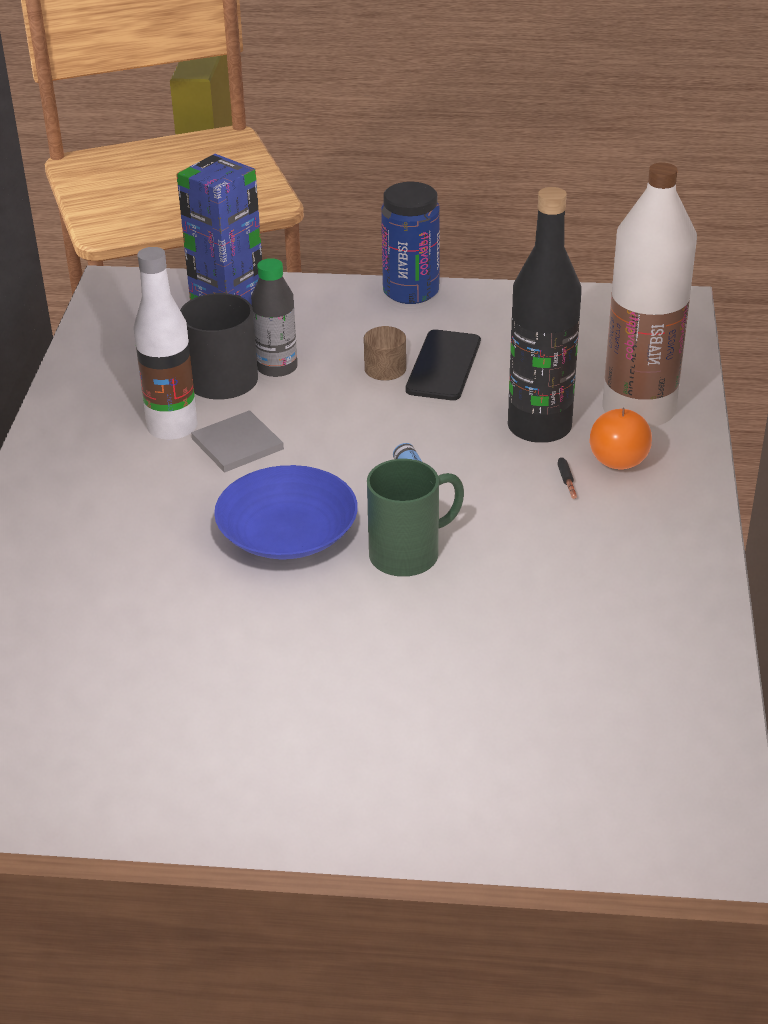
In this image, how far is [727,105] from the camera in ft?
14.53

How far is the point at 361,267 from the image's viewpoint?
3.77 metres

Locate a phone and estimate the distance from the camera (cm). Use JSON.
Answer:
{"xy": [443, 365], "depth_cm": 197.4}

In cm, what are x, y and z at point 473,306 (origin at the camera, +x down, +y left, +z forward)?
(-27.0, -11.7, 209.6)

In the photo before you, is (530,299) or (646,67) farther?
(646,67)

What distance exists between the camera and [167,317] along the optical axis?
1.78 meters

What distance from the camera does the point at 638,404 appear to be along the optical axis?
1.86 m

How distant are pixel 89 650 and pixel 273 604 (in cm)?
19.2

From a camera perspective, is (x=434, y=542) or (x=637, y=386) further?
(x=637, y=386)

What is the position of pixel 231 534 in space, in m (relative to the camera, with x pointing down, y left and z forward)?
(0.024, 0.163, 1.708)

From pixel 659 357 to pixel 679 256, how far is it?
12.9 centimetres

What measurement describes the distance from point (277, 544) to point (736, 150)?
288.0 centimetres

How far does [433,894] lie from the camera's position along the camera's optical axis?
4.001 ft

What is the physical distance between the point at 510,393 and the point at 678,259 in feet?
0.81

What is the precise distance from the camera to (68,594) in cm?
166.6

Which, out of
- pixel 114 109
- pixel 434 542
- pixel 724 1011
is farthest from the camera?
pixel 114 109

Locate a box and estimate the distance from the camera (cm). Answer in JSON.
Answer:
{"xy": [220, 227], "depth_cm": 196.1}

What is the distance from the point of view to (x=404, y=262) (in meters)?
2.06

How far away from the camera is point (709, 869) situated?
1374 millimetres
